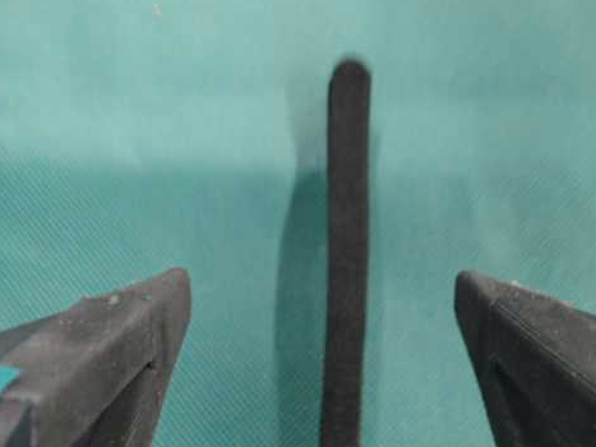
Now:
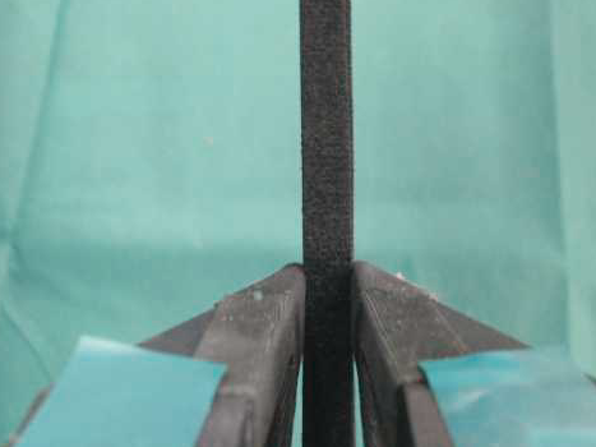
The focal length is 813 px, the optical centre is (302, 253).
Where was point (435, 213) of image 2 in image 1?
[504, 114]
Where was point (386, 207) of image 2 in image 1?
[426, 104]
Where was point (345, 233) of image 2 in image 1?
moved
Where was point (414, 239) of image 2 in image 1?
[471, 153]
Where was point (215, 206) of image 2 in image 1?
[160, 103]
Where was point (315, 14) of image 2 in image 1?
moved
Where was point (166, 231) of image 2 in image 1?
[84, 142]
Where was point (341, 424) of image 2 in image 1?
moved
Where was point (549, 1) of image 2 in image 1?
out of view
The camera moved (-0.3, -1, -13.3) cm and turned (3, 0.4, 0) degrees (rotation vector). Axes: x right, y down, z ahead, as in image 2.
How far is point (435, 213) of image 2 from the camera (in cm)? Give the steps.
In image 1: (504, 114)
Lens distortion: small
Without the rotation = (504, 114) rotated by (-3, -0.4, 0) degrees = (496, 158)
Disparity in x = 496 - 435 = 61 px
Pixels from centre = 496 - 302 = 194 px
Depth = (focal length * move right - pixels from centre * move ahead) / disparity = (813 * (-0.3) - 194 * (-13.3)) / 61 = (-243.9 - (-2580.2)) / 61 = 2336.3 / 61 = 38.3 cm
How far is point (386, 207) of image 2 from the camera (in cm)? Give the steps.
In image 1: (426, 104)
Lens distortion: small
Without the rotation = (426, 104) rotated by (-3, -0.4, 0) degrees = (419, 148)
Disparity in y = 148 - 207 = -59 px
Pixels from centre = 148 - 253 = -105 px
Depth = (focal length * move down - pixels from centre * move ahead) / disparity = (813 * (-1) - (-105) * (-13.3)) / (-59) = (-813 - 1396.5) / (-59) = -2209.5 / (-59) = 37.4 cm
